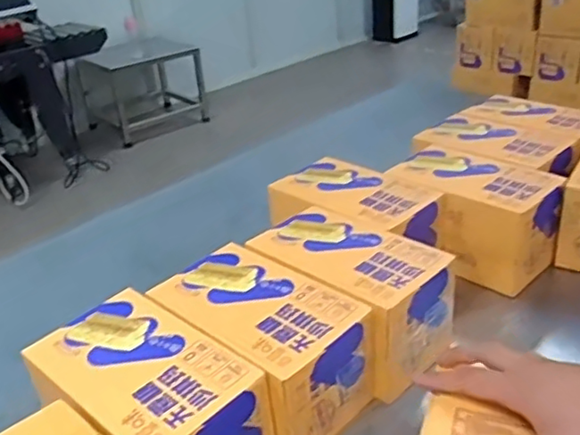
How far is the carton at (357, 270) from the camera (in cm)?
75.7
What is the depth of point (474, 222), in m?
0.854
